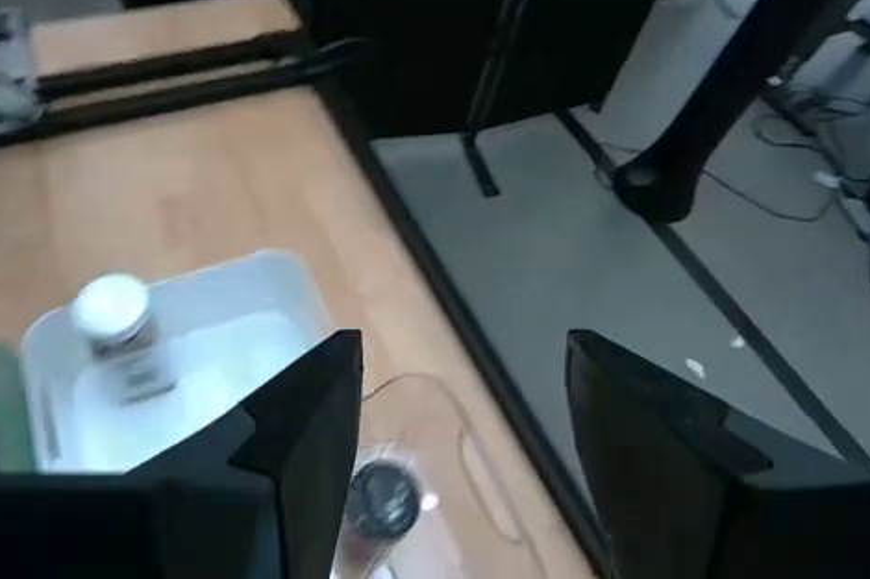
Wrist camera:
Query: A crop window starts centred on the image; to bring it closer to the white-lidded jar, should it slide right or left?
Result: left
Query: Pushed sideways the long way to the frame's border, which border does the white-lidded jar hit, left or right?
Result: right
